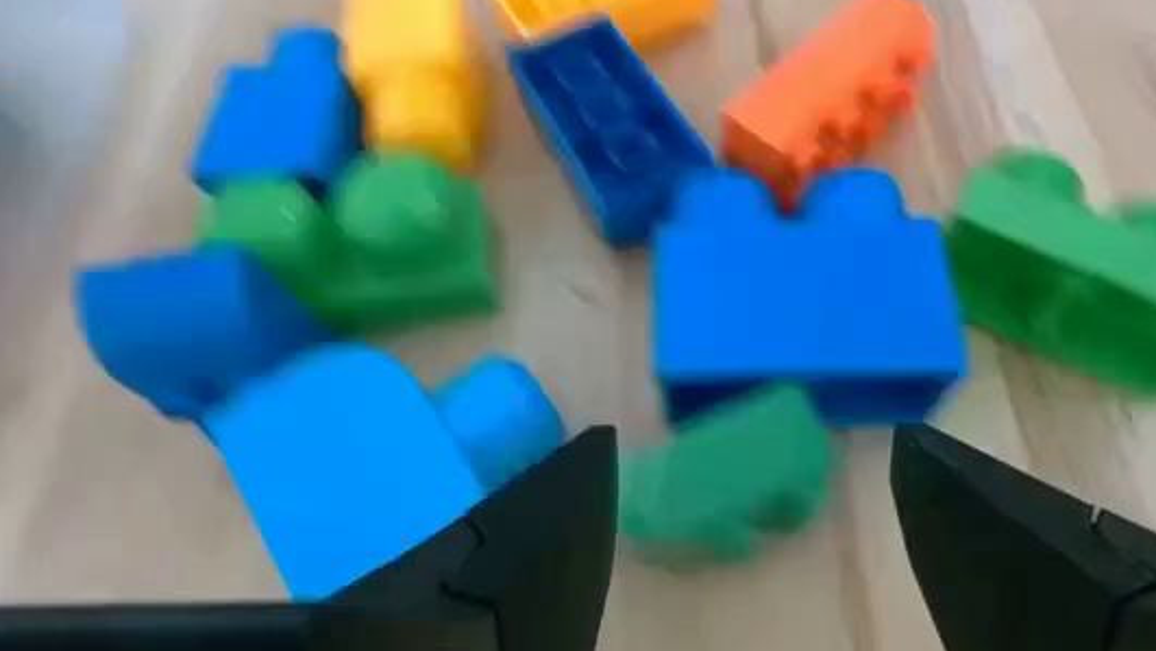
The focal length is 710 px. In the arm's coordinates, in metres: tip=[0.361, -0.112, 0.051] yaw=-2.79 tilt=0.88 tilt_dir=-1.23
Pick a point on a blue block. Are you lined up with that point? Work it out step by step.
Blue block: pixel (806, 299)
Where the gripper would land if lowered straight down: (734, 509)
Offset right in the picture ≈ 0.018 m
Offset up in the picture ≈ 0.046 m
Picture right, in the arm's axes = (cos(yaw), sin(yaw)) = (cos(-2.79), sin(-2.79)) = (-0.939, -0.344)
Picture up, in the arm's axes = (-sin(yaw), cos(yaw)) = (0.344, -0.939)
Move = offset right × picture right + offset up × picture up = 0.018 × (-0.939, -0.344) + 0.046 × (0.344, -0.939) = (-0.001, -0.049) m
Goal = tip + move = (0.361, -0.112) + (-0.001, -0.049) = (0.360, -0.161) m
Length of the move = √((-0.001)² + (-0.049)²) = 0.049 m
Lined up (within 0.02 m)? 0.049 ≥ 0.02, so no
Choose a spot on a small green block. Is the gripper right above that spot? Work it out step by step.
Small green block: pixel (723, 484)
Where the gripper would land if lowered straight down: (734, 509)
Offset right in the picture ≈ -0.001 m
Offset up in the picture ≈ 0.005 m
Picture right, in the arm's axes = (cos(yaw), sin(yaw)) = (cos(-2.79), sin(-2.79)) = (-0.939, -0.344)
Picture up, in the arm's axes = (-sin(yaw), cos(yaw)) = (0.344, -0.939)
Move = offset right × picture right + offset up × picture up = -0.001 × (-0.939, -0.344) + 0.005 × (0.344, -0.939) = (0.003, -0.004) m
Goal = tip + move = (0.361, -0.112) + (0.003, -0.004) = (0.364, -0.116) m
Length of the move = √(0.003² + (-0.004)²) = 0.005 m
Lined up (within 0.02 m)? 0.005 < 0.02, so yes
